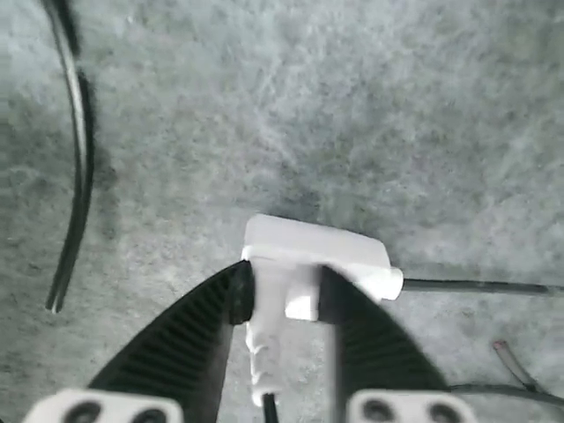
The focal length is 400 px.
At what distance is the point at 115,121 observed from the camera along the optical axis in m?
0.11

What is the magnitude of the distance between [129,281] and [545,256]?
0.15 metres

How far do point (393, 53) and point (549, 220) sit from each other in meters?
0.08

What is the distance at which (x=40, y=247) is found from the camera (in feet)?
0.46

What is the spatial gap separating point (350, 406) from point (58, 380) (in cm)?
17.1

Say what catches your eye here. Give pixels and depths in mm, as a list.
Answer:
- plug (300, 304): 119 mm

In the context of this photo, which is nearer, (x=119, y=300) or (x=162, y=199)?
(x=162, y=199)

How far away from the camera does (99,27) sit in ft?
0.33

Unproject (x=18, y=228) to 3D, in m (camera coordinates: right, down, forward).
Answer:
(-0.093, 0.006, 0.136)

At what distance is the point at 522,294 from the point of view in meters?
0.15

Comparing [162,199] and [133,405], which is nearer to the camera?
[133,405]

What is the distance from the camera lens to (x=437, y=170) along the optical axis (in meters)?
0.12

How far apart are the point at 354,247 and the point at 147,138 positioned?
0.231 ft

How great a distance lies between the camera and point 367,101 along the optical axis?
0.11m

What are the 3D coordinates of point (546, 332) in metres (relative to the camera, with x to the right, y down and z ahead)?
(0.106, 0.050, 0.165)

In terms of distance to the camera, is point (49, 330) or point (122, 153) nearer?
point (122, 153)

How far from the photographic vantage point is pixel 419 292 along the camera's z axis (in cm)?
15.2

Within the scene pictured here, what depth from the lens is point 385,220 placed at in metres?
0.13
